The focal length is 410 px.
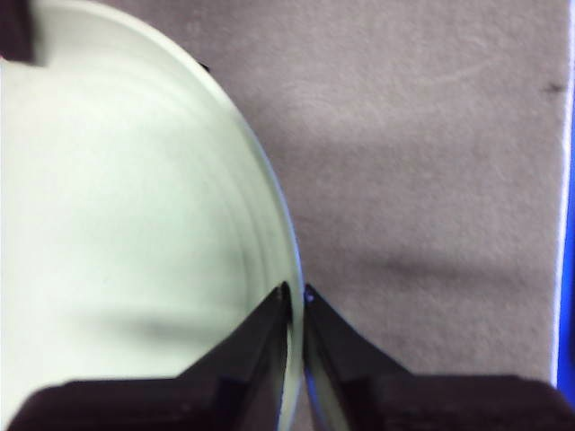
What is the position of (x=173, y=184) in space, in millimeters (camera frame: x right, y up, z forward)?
(-46, 12, 157)

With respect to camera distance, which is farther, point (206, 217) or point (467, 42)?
point (467, 42)

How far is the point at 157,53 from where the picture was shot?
0.435ft

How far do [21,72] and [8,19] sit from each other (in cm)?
2.2

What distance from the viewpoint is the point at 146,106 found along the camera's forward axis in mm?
149

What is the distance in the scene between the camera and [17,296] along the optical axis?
0.580 feet

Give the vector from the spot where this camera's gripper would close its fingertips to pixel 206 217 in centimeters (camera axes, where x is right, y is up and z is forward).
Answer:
(-3.4, 2.6, 2.4)

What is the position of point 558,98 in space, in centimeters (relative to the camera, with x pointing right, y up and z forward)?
(14.2, 6.4, 22.1)

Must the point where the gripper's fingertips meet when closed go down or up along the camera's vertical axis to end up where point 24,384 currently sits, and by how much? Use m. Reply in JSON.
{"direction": "down", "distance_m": 0.045}

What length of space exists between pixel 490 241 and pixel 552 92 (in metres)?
0.087

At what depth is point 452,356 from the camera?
23.8cm

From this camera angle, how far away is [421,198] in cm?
25.4

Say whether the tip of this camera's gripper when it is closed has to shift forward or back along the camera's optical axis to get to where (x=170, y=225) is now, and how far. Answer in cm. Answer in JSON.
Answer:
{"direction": "forward", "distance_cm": 2.9}

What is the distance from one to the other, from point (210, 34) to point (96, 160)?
0.788ft

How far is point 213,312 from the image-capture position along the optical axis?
16.2cm

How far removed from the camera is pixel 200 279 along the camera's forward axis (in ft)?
0.532

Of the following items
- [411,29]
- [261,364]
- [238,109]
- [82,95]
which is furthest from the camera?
[238,109]

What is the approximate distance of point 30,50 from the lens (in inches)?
5.83

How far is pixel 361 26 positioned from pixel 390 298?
186mm

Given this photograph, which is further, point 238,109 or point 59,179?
point 238,109

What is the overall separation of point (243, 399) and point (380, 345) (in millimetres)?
208

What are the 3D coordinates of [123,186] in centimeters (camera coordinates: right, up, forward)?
(-6.8, 1.2, 16.3)

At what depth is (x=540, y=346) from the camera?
0.712ft

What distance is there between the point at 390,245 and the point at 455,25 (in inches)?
5.55

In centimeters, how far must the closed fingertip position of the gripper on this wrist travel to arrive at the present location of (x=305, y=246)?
16.1

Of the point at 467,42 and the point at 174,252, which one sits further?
the point at 467,42

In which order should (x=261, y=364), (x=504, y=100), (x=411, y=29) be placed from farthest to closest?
(x=411, y=29), (x=504, y=100), (x=261, y=364)
